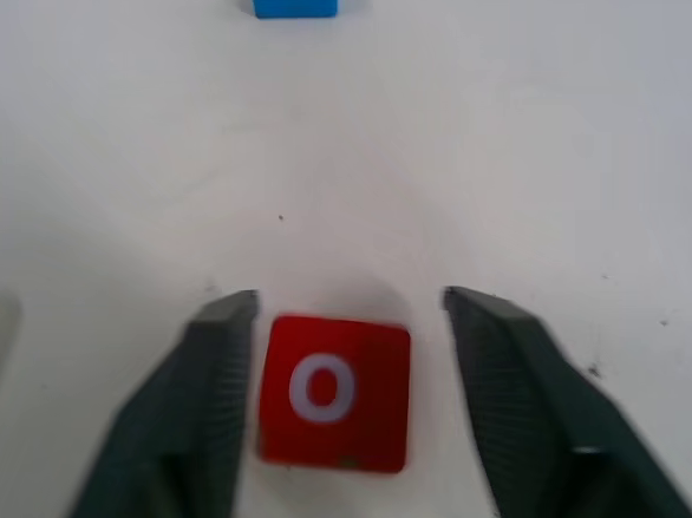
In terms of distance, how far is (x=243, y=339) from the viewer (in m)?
0.095

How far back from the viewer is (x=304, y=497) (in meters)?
0.097

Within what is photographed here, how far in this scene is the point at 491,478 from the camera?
3.15 inches

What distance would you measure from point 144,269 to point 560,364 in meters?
0.104

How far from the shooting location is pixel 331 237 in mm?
130

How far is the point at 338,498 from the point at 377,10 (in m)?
0.166

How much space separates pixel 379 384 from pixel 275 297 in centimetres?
3.5

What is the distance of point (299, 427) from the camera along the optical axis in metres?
0.099

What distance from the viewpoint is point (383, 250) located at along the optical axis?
0.417 ft

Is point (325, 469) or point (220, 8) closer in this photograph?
point (325, 469)

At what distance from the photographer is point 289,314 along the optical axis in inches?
4.38

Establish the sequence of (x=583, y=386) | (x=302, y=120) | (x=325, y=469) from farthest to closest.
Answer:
(x=302, y=120) → (x=325, y=469) → (x=583, y=386)

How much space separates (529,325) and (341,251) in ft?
0.197

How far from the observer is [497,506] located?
0.077 m

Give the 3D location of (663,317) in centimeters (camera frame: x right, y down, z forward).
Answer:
(8.0, 1.5, 12.0)

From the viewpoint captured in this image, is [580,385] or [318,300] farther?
[318,300]

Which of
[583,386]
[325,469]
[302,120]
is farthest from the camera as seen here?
[302,120]

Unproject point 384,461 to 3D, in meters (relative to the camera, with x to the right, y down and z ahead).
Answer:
(0.008, 0.042, 0.096)

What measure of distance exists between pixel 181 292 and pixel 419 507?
0.077m

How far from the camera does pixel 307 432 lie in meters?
0.099

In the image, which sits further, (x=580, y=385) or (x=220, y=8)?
(x=220, y=8)

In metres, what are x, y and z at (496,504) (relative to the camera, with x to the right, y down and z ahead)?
(0.025, 0.041, 0.078)

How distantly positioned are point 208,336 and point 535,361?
2.06 inches
